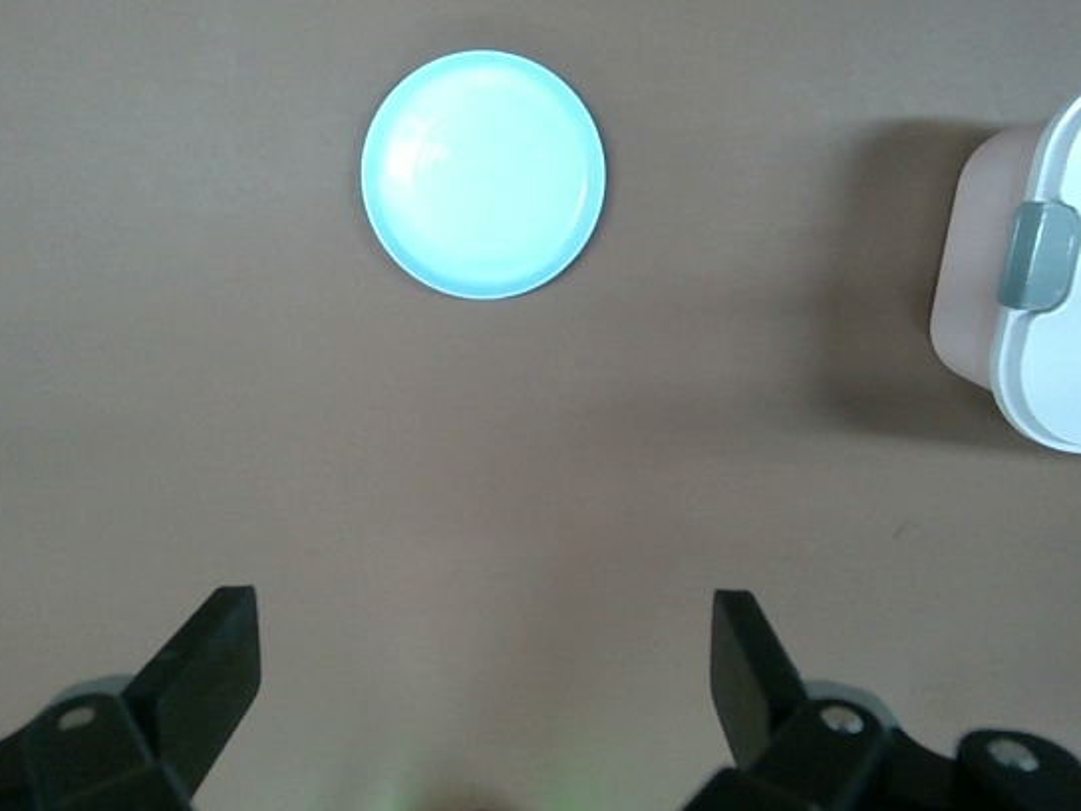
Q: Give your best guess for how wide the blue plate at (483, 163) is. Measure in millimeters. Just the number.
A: 185
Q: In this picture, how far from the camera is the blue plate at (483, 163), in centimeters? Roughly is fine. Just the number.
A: 59
